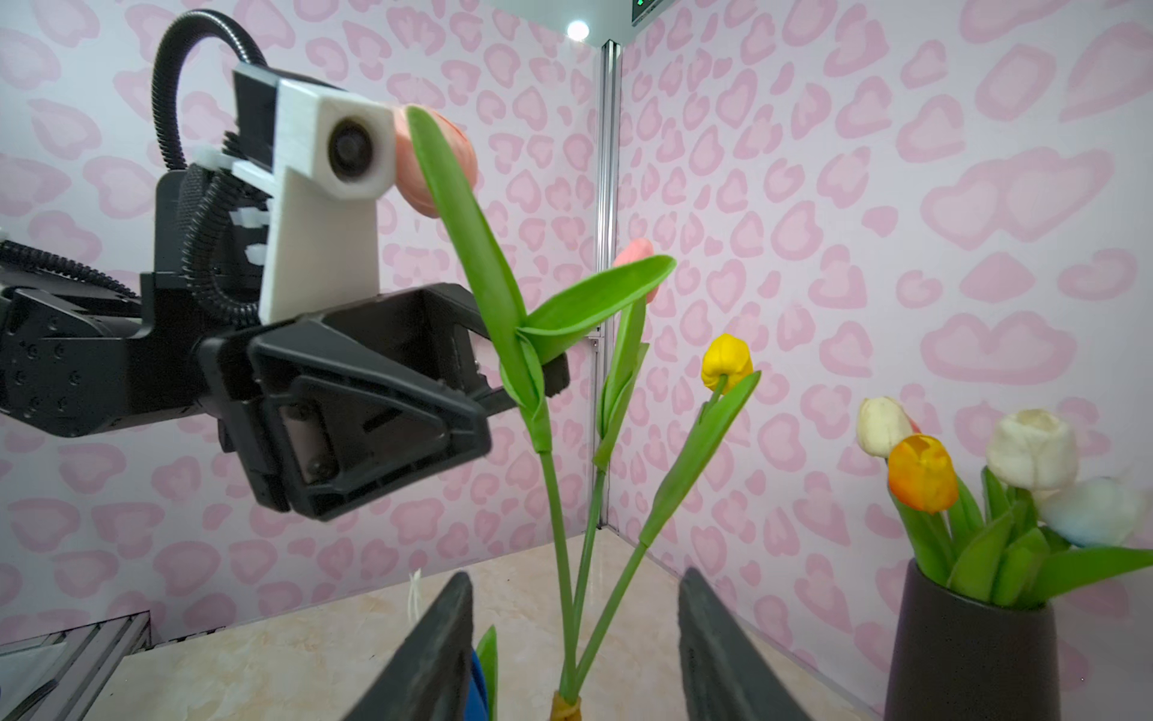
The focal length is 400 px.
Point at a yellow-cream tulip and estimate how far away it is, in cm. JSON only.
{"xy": [1030, 452], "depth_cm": 22.4}
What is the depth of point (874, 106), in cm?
46.3
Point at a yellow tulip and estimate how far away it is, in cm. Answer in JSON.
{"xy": [922, 476], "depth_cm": 23.8}
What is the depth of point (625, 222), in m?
0.841
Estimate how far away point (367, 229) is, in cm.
17.1
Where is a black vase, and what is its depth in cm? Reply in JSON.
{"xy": [974, 654], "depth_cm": 25.7}
